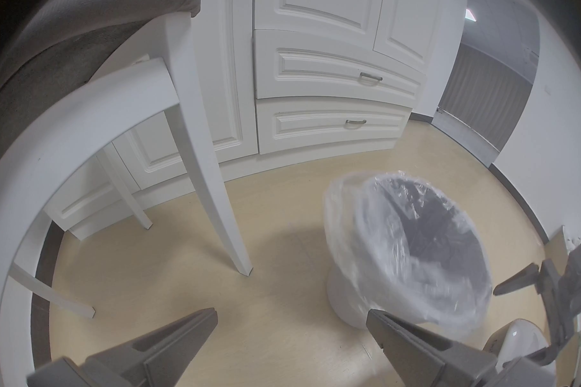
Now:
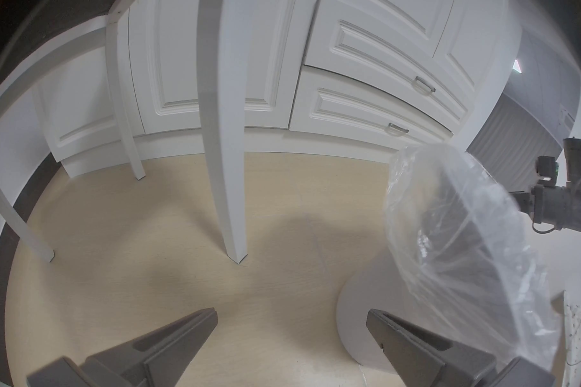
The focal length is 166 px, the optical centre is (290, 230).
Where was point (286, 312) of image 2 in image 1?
[290, 302]
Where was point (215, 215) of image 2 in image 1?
[220, 243]
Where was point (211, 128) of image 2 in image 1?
[212, 212]
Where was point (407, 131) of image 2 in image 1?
[365, 121]
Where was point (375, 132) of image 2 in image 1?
[335, 132]
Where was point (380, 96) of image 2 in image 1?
[331, 101]
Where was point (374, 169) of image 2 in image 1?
[343, 163]
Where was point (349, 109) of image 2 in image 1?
[307, 121]
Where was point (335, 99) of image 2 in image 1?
[292, 118]
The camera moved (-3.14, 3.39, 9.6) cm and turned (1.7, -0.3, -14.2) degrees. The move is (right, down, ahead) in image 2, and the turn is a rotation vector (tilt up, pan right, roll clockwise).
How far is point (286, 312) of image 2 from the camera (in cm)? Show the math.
Same point in image 1: (290, 302)
Lens distortion: too large to triangulate
Estimated depth ~ 24.4 cm
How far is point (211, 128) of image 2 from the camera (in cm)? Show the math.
Same point in image 1: (212, 212)
Lens distortion: too large to triangulate
Estimated depth ~ 10.2 cm
